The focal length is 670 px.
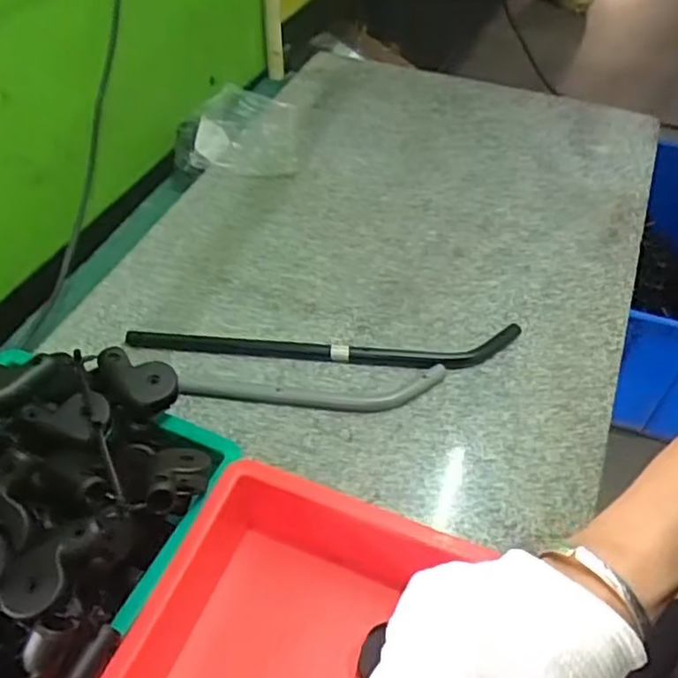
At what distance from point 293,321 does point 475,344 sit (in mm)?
206

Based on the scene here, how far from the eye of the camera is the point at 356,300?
784 millimetres

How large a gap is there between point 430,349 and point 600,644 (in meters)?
0.477

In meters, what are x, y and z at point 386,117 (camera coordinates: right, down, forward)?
(0.073, -0.340, 1.025)

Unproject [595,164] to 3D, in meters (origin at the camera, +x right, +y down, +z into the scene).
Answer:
(0.360, -0.245, 0.939)

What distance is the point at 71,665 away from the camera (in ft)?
1.386

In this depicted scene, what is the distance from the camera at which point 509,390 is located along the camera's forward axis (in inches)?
27.17

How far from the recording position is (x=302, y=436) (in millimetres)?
659

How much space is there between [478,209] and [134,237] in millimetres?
462

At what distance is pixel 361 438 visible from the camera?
2.158ft

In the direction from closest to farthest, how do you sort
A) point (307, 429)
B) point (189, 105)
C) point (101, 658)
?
point (101, 658)
point (307, 429)
point (189, 105)

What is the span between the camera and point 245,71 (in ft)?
3.558

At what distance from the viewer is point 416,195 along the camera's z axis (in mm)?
929

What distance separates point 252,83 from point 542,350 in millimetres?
708

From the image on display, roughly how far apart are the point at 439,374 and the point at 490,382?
5.5cm

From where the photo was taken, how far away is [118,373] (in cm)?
55.8

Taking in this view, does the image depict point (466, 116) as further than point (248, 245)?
Yes

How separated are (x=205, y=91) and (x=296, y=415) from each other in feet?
1.974

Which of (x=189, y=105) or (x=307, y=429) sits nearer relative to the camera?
(x=307, y=429)

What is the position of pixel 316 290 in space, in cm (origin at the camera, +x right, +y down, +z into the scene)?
(-2.7, -5.7, 79.2)

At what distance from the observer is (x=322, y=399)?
2.243 feet

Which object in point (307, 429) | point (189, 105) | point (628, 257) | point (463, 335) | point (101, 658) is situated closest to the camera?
point (101, 658)

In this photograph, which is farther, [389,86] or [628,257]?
[389,86]
